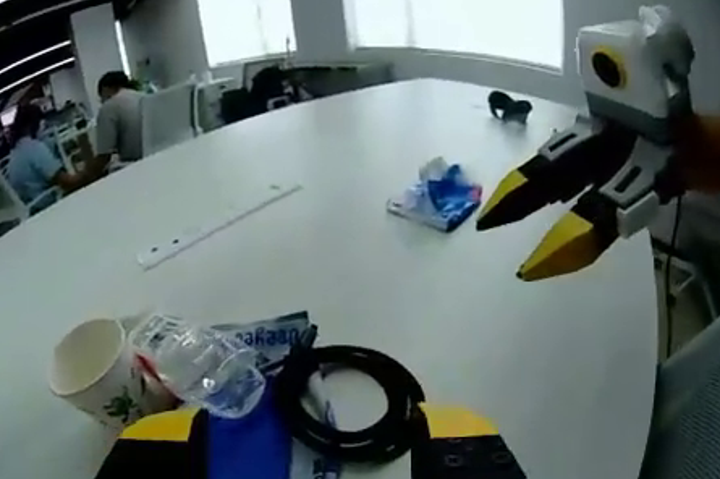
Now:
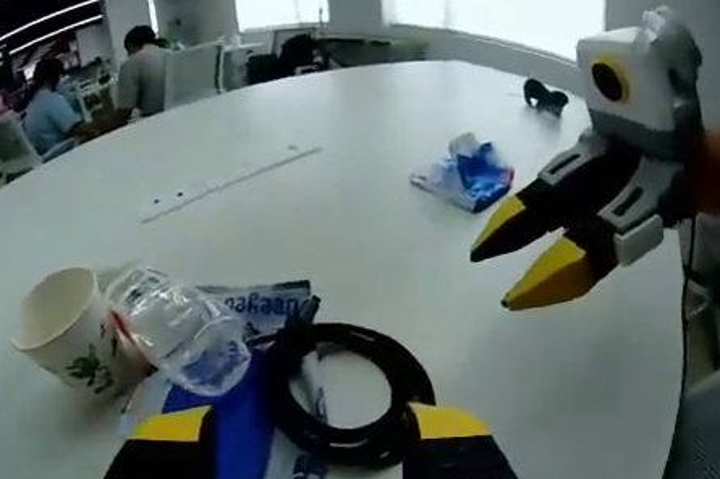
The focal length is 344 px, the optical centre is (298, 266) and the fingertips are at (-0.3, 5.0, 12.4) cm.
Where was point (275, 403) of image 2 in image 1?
[290, 417]
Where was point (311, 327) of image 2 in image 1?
[312, 351]
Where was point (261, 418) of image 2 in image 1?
[280, 431]
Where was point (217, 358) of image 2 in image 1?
[236, 385]
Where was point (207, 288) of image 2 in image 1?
[219, 327]
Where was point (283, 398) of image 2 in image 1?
[297, 413]
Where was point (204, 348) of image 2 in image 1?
[227, 378]
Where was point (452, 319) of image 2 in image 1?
[439, 331]
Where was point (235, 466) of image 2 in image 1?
[262, 473]
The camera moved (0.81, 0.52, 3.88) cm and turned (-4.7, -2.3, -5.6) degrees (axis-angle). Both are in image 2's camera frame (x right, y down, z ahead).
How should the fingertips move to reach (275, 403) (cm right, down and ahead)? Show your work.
Same point in image 1: (290, 417)
Lens distortion: too large to triangulate
Depth by eye ~ 18.8 cm
Right of the camera ~ -1.3 cm
Down from the camera ~ 7.9 cm
Offset = (right, down, depth) - fingertips = (-1.3, 7.9, 18.8) - (-0.3, 5.0, 12.4) = (-1.0, 2.9, 6.4) cm
Would closing now pinch that exact spot? no
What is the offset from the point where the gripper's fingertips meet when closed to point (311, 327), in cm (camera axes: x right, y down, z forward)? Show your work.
Same point in image 1: (312, 351)
Lens distortion: small
With the camera's turn undone = (312, 351) rotated by (4.7, 2.3, 5.6) degrees = (319, 323)
Parallax in x = 319 - 311 = 8 px, too small to triangulate
Depth by eye ~ 23.2 cm
Right of the camera = (x - centre x) * depth / focal length = (311 - 298) * 23.2 / 344 = 0.9 cm
Down from the camera = (y - centre y) * depth / focal length = (327 - 266) * 23.2 / 344 = 4.1 cm
Offset = (right, down, depth) - fingertips = (0.9, 4.1, 23.2) - (-0.3, 5.0, 12.4) = (1.2, -0.9, 10.8) cm
Would closing now pinch that exact spot? no
